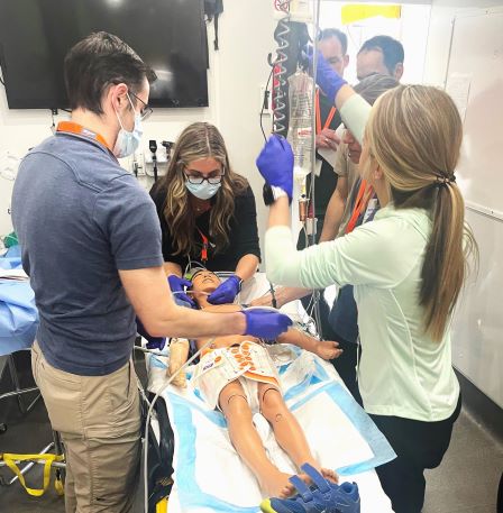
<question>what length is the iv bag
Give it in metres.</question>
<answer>0.29</answer>
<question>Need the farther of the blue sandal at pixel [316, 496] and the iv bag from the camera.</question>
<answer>iv bag</answer>
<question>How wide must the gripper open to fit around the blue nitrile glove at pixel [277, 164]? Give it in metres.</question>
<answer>0.09</answer>
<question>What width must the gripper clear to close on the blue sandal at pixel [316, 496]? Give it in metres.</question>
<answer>0.10</answer>
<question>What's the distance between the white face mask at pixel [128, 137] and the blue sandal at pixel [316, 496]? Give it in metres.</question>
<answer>0.99</answer>
